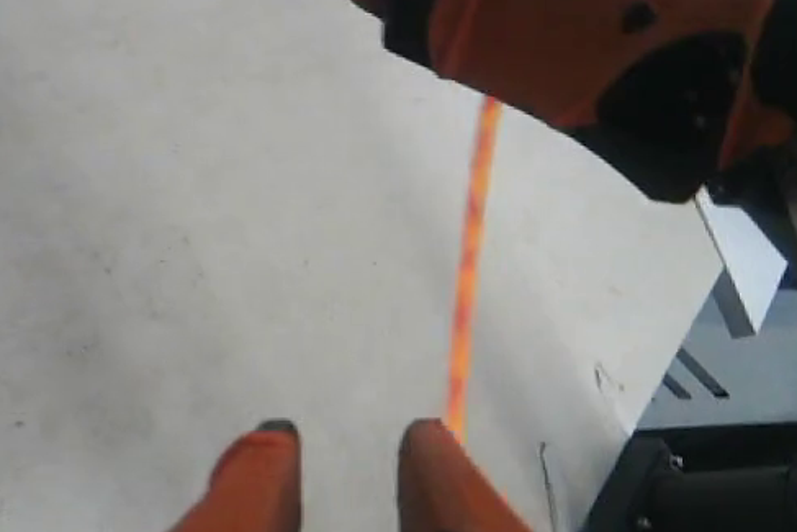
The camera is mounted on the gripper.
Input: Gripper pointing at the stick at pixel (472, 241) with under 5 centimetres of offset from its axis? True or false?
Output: False.
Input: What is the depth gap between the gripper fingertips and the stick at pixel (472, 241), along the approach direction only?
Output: 12.4 inches.
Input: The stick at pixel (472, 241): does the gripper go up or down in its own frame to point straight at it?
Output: Down.
